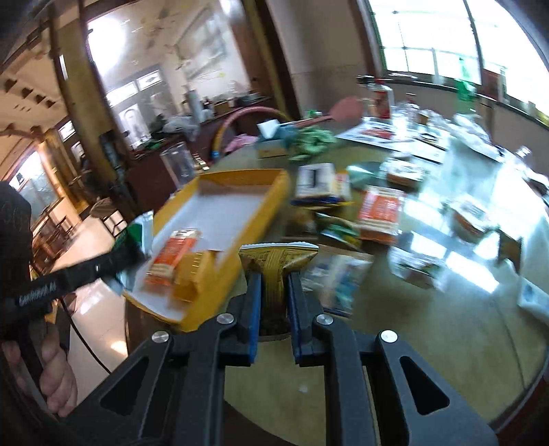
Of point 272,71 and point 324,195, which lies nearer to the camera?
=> point 324,195
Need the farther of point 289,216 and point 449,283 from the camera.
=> point 289,216
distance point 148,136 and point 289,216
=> about 141.9 cm
